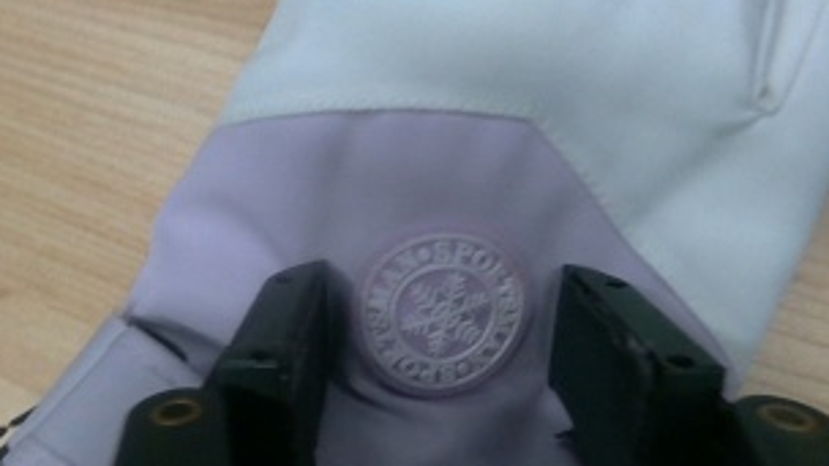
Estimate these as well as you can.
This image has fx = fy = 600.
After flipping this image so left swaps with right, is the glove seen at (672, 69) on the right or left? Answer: left
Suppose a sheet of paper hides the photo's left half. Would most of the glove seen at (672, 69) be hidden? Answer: no
